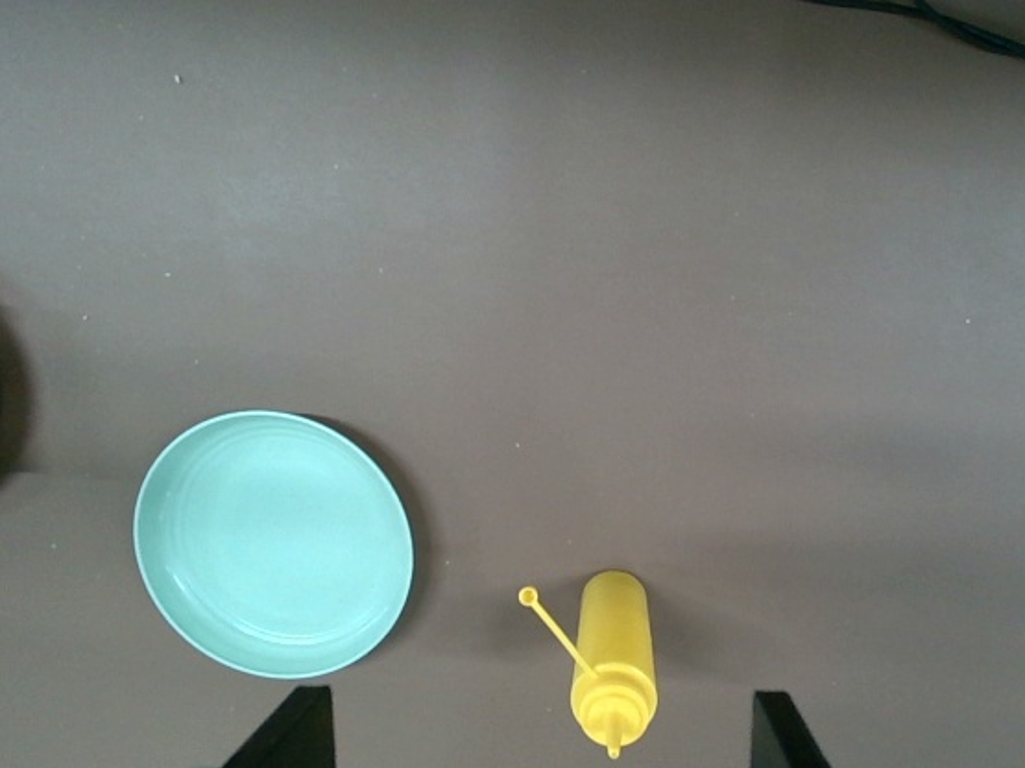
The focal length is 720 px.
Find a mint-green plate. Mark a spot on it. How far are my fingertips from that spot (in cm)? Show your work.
Where the fingertips would meet: at (548, 706), depth ≈ 16.4 cm
Mint-green plate: at (272, 530), depth ≈ 51.5 cm
Forward = object depth - fingertip depth = 51.5 - 16.4 = 35.1 cm
Right of the fingertips ≈ -22.3 cm
Down from the fingertips ≈ 0.2 cm
Distance = √(forward² + right² + down²) = √(35.1² + (-22.3)² + 0.2²) = 41.6 cm
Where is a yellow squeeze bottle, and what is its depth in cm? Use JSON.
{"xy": [614, 687], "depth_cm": 38.3}
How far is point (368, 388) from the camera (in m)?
0.497
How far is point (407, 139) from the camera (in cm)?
46.2
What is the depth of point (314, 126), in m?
0.462
